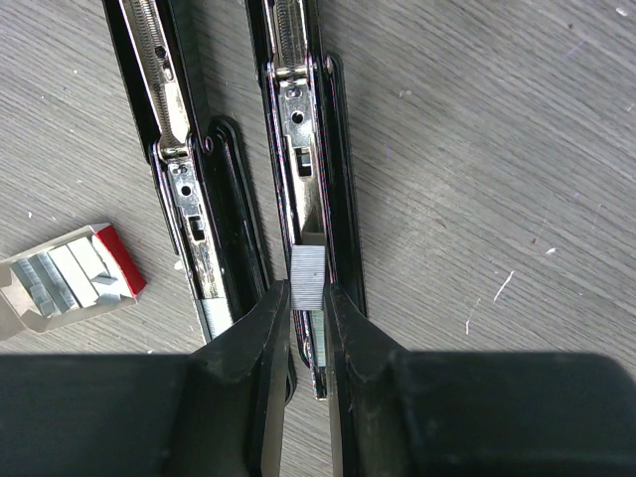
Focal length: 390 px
**Question:** In this image, which is closer: the point at <387, 166> or the point at <311, 88>? Reply in plain English.
**Answer:** the point at <311, 88>

**Question:** i need the depth for the point at <453, 193>
Report lengths in centimetres. Reply in plain English.
**Answer:** Approximately 16.6 centimeters.

**Question:** How far is the point at <453, 193> away from the point at <204, 230> in centimetres? Reply in plain English.
**Answer:** Best guess: 10.5 centimeters.

**Question:** Give me the direct distance from the point at <447, 116> to the point at <218, 103>. Report lengths in centimetres. Reply in plain English.
**Answer:** Roughly 9.4 centimeters in a straight line.

**Question:** what depth is the point at <614, 163> at
Report lengths in centimetres. Reply in plain English.
**Answer:** It's roughly 15.3 centimeters from the lens.

**Question:** Depth of the point at <218, 103> from the viewer in centimetres? Reply in plain English.
**Answer:** Maybe 16.4 centimeters.

